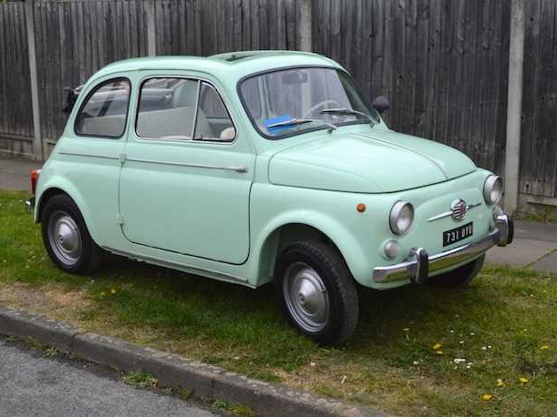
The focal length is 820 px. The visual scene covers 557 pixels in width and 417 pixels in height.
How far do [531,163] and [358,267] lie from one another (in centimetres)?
422

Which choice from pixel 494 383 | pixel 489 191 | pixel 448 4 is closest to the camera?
pixel 494 383

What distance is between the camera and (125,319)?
19.8ft

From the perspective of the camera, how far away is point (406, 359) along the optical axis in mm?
5156

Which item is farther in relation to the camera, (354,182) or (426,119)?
(426,119)

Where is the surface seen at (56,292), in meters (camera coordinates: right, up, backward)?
(-1.81, -0.69, -6.73)

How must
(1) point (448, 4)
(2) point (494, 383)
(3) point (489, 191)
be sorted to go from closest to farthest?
(2) point (494, 383) < (3) point (489, 191) < (1) point (448, 4)

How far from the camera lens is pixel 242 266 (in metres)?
5.64

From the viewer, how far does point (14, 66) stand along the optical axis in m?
13.5

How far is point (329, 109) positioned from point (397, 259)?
1.54m

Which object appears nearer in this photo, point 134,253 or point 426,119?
point 134,253

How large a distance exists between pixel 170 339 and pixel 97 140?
1.93 m

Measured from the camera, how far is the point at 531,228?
27.6 feet

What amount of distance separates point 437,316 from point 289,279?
3.81 feet

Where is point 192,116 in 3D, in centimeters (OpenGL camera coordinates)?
(-63, 67, -600)

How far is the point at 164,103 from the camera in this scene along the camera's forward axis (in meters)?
6.23

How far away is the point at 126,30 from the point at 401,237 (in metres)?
7.90

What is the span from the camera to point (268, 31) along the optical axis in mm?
10226

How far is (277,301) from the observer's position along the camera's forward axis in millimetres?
5695

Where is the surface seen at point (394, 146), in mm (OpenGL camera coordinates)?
(801, 432, -5699)

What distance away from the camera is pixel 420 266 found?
501 centimetres

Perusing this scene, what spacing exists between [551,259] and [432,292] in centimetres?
155

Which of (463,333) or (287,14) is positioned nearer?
(463,333)
